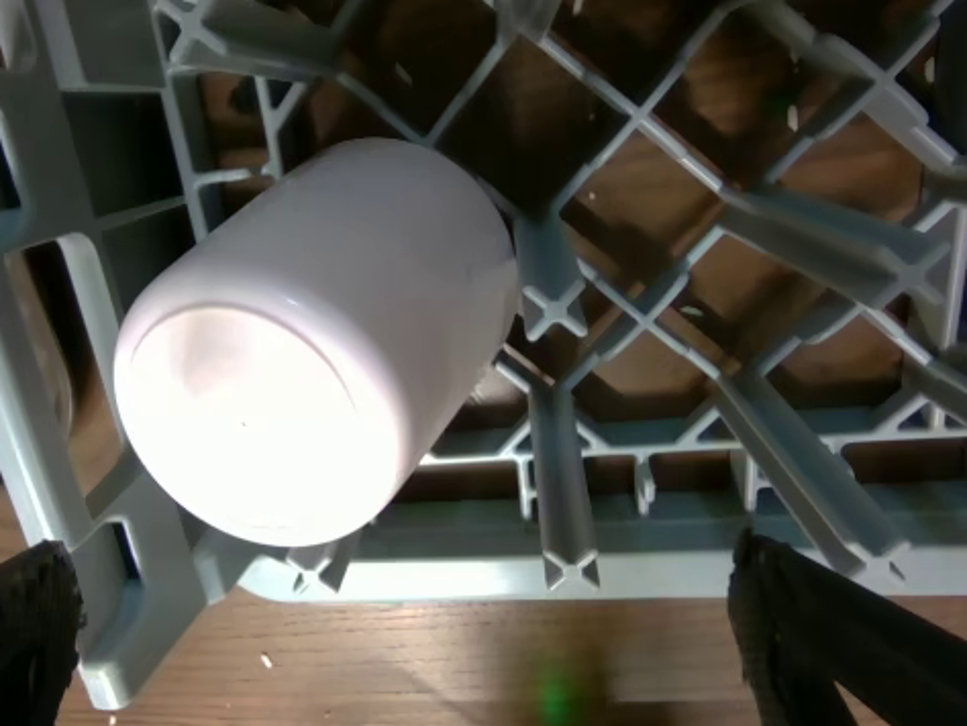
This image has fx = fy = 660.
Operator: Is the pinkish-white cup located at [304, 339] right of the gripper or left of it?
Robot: Left.
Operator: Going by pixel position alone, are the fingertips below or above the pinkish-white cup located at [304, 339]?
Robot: Below.
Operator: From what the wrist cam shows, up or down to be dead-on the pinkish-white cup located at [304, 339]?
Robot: Up.
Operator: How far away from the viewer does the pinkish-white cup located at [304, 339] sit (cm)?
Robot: 10.2 centimetres.
